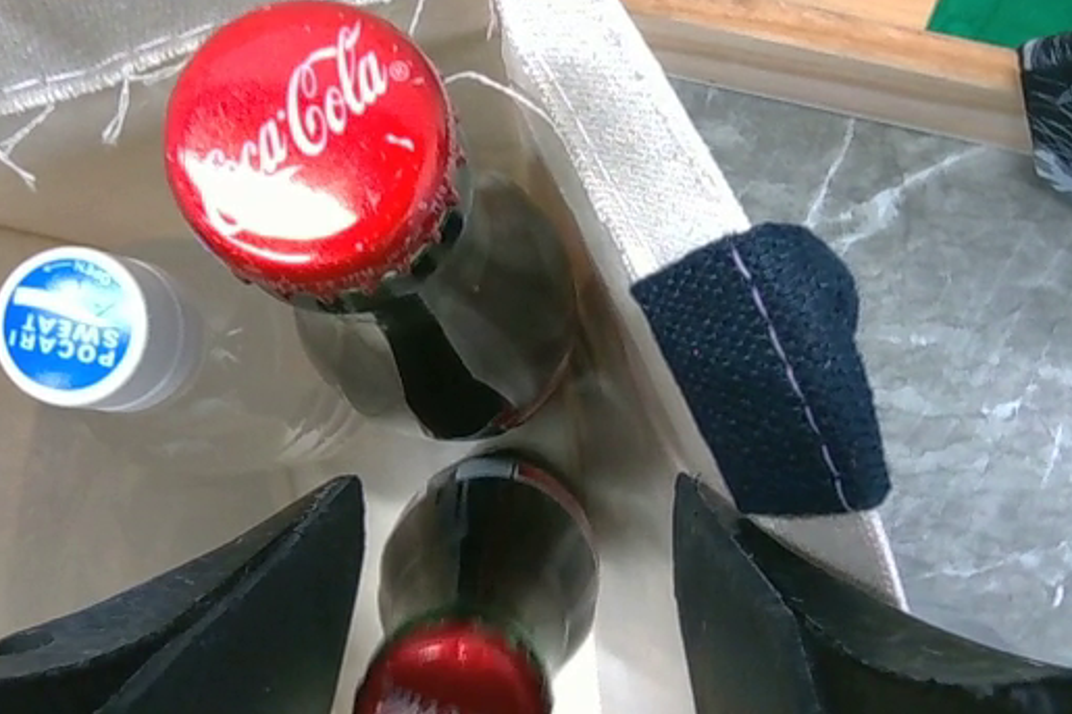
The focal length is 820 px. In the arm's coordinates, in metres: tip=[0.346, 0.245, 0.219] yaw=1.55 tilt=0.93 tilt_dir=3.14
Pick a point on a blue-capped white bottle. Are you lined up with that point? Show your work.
Blue-capped white bottle: at (182, 365)
Spot straight below the gripper: (528, 483)
Gap right in the picture ≈ -0.069 m
Gap up in the picture ≈ 0.026 m
Picture right, in the arm's axes = (cos(yaw), sin(yaw)) = (cos(1.55), sin(1.55)) = (0.021, 1.000)
Picture up, in the arm's axes = (-sin(yaw), cos(yaw)) = (-1.000, 0.021)
Move = gap right · picture right + gap up · picture up = -0.069 · (0.021, 1.000) + 0.026 · (-1.000, 0.021) = (-0.027, -0.068) m
Target = tip + move = (0.346, 0.245) + (-0.027, -0.068) = (0.319, 0.177) m
Distance to move = √((-0.027)² + (-0.068)²) = 0.073 m
Lined up (within 0.02 m)? 0.073 ≥ 0.02, so no
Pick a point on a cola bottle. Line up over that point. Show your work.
Cola bottle: at (321, 171)
Spot straight below the gripper: (528, 483)
Gap right in the picture ≈ -0.012 m
Gap up in the picture ≈ 0.034 m
Picture right, in the arm's axes = (cos(yaw), sin(yaw)) = (cos(1.55), sin(1.55)) = (0.021, 1.000)
Picture up, in the arm's axes = (-sin(yaw), cos(yaw)) = (-1.000, 0.021)
Move = gap right · picture right + gap up · picture up = -0.012 · (0.021, 1.000) + 0.034 · (-1.000, 0.021) = (-0.034, -0.011) m
Target = tip + move = (0.346, 0.245) + (-0.034, -0.011) = (0.312, 0.234) m
Distance to move = √((-0.034)² + (-0.011)²) = 0.036 m
Already lined up (within 0.02 m)? 0.036 ≥ 0.02, so no
